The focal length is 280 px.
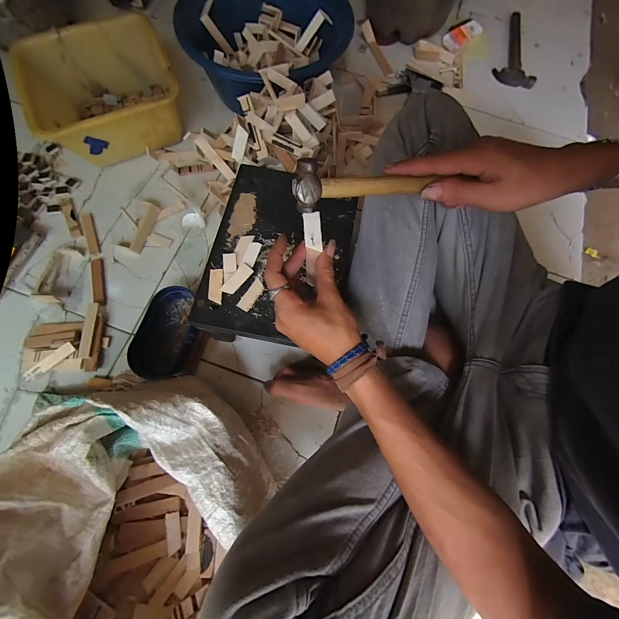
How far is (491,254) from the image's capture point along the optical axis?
0.388 m

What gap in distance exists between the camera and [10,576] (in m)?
0.292

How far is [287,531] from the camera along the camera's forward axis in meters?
0.239

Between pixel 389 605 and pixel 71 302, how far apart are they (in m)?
0.640

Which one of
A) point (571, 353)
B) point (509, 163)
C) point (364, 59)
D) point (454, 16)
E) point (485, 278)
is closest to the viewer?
point (509, 163)

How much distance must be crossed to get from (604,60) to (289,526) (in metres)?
1.704

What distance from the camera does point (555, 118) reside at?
70.4 cm

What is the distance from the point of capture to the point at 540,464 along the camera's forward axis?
30.1 cm

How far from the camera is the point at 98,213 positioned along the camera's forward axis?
0.580m

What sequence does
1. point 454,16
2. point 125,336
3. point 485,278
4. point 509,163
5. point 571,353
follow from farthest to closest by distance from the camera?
point 454,16
point 125,336
point 485,278
point 571,353
point 509,163

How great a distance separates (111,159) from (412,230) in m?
0.612

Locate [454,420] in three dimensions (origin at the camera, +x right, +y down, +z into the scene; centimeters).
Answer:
(17.6, 13.3, 33.8)

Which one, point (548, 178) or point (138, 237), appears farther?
point (138, 237)

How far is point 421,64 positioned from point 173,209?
0.736 metres

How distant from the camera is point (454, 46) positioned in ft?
2.445

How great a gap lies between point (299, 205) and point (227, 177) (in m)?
0.381

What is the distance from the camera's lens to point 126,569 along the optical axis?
40.4 centimetres

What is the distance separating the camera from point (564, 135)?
0.694 meters

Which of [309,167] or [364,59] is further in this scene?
[364,59]

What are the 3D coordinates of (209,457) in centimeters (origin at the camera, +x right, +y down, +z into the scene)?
(-12.0, 18.0, 34.8)

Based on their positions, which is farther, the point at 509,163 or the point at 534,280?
the point at 534,280

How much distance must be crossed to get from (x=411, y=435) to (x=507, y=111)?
0.864 m

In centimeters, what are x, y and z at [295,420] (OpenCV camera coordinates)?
(-2.2, 18.7, 48.1)
